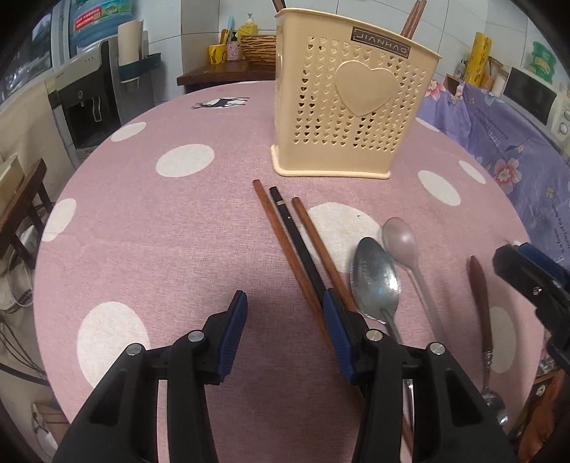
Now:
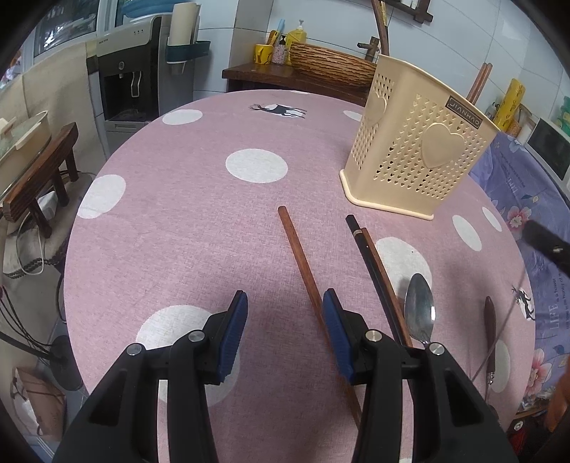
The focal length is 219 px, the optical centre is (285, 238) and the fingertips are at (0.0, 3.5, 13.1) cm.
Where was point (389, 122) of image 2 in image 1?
[288, 76]
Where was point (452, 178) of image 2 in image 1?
[397, 124]
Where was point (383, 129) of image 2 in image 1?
[285, 85]
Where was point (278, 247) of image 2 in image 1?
[190, 234]
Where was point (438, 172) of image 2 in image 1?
[374, 120]
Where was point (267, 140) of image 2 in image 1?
[199, 134]
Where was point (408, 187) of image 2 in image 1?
[342, 144]
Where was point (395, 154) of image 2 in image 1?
[309, 109]
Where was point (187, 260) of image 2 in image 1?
[114, 261]
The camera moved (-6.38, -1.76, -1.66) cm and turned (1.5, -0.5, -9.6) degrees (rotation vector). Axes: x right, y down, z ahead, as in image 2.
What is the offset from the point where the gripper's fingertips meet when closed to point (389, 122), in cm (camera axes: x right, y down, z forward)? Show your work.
Match in image 1: (288, 76)
Lens distortion: too large to triangulate
Depth by eye ≈ 14.8 cm
Right of the camera ≈ 8.6 cm
Down from the camera ≈ -9.6 cm
Offset = (right, down, depth) - fingertips = (8.6, -9.6, 14.8) - (0.0, 3.5, 13.1) = (8.6, -13.1, 1.7) cm
Between the fingers? no
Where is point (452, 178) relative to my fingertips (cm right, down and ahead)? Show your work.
Match in image 1: (397, 124)
Lens distortion: too large to triangulate
Depth by eye ≈ 18.5 cm
Right of the camera ≈ 18.6 cm
Down from the camera ≈ -6.7 cm
Offset = (right, down, depth) - fingertips = (18.6, -6.7, 18.5) - (0.0, 3.5, 13.1) = (18.6, -10.2, 5.4) cm
Between the fingers? no
